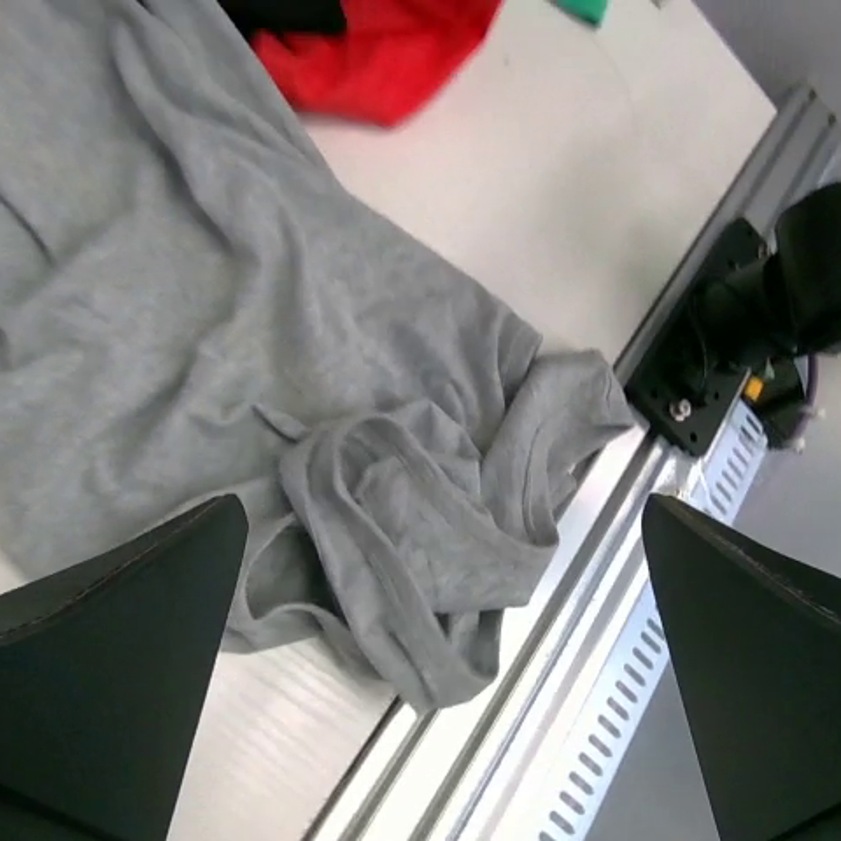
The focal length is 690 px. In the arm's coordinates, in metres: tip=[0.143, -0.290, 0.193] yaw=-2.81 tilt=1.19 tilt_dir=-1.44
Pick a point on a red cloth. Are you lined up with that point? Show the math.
Red cloth: at (360, 60)
Where the gripper would land if it went straight down: (269, 562)
Error right in the image ≈ 0.026 m
Error up in the image ≈ 0.265 m
Image right, in the arm's axes = (cos(yaw), sin(yaw)) = (cos(-2.81), sin(-2.81)) = (-0.946, -0.326)
Image up, in the arm's axes = (-sin(yaw), cos(yaw)) = (0.326, -0.946)
Move = error right × image right + error up × image up = 0.026 × (-0.946, -0.326) + 0.265 × (0.326, -0.946) = (0.062, -0.259) m
Goal = tip + move = (0.143, -0.290) + (0.062, -0.259) = (0.205, -0.549) m
Length of the move = √(0.062² + (-0.259)²) = 0.266 m
Lined up (within 0.02 m)? 0.266 ≥ 0.02, so no
